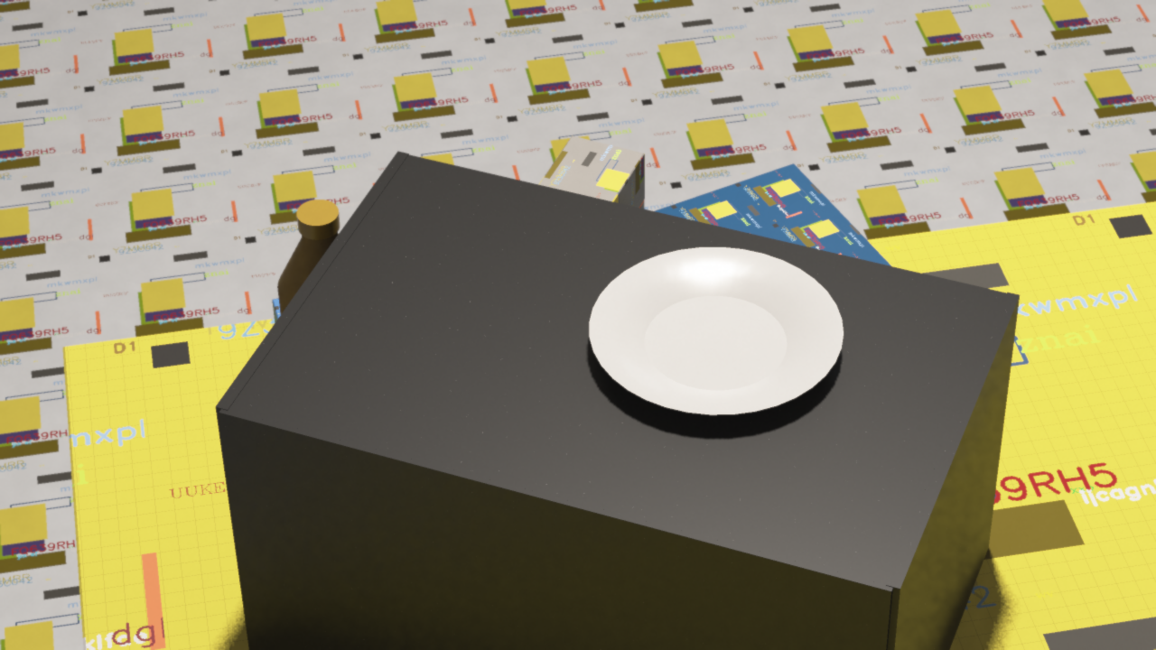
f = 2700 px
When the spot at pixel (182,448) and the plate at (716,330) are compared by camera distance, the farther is the spot at pixel (182,448).
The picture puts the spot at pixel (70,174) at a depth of 3.48 meters.
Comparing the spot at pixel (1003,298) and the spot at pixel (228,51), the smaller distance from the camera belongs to the spot at pixel (1003,298).
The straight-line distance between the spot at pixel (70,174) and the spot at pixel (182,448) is 1.49 meters.
